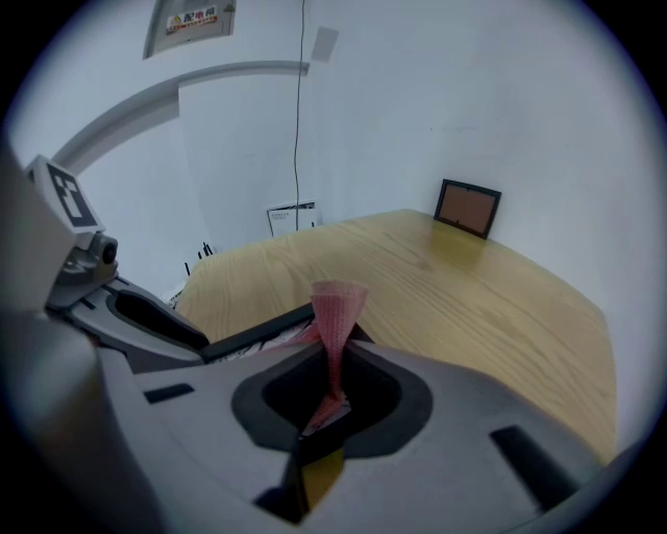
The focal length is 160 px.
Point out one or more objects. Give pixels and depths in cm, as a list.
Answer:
- pink cloth (336, 314): 10.0 cm

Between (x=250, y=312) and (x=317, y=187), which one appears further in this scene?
(x=317, y=187)

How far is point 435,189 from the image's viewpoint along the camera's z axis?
36.3 centimetres

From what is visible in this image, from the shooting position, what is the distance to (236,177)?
0.659 metres

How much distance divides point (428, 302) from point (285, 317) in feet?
0.500

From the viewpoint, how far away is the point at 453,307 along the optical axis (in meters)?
0.148

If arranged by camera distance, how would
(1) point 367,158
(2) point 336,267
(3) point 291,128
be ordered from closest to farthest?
(2) point 336,267
(1) point 367,158
(3) point 291,128

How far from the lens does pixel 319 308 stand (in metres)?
0.102

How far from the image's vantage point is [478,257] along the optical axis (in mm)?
224

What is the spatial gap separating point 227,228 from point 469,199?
3.358 feet

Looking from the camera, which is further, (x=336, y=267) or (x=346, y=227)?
(x=346, y=227)

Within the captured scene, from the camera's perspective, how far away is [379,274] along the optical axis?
0.669 ft

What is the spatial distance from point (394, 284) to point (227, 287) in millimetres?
225

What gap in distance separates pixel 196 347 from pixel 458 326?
253 millimetres

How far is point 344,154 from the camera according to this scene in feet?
2.096

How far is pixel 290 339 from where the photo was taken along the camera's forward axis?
0.124 metres

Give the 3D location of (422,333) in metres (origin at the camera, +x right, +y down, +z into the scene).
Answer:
(0.082, 0.064, 0.128)

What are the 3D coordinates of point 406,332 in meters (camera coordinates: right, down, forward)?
(0.067, 0.063, 0.132)
